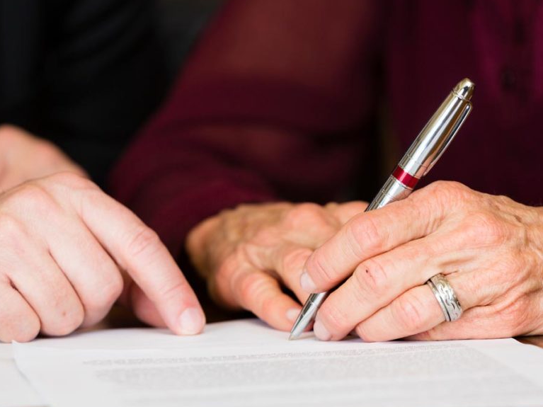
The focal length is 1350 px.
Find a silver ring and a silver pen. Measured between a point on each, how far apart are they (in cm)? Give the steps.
Silver ring: at (445, 297), depth ~ 60.7 cm
Silver pen: at (410, 170), depth ~ 62.8 cm
Difference across the image ~ 6.0 cm
Depth difference = 62.8 - 60.7 = 2.1 cm
Distance = sqrt(difference across the image**2 + depth difference**2) = sqrt(6.0**2 + 2.1**2) = 6.4 cm
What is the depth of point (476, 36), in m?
0.922
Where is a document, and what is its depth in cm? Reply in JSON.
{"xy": [296, 380], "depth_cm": 53.9}
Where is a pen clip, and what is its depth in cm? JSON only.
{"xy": [452, 134], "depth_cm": 63.0}
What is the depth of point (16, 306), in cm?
63.1
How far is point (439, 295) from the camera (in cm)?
60.6
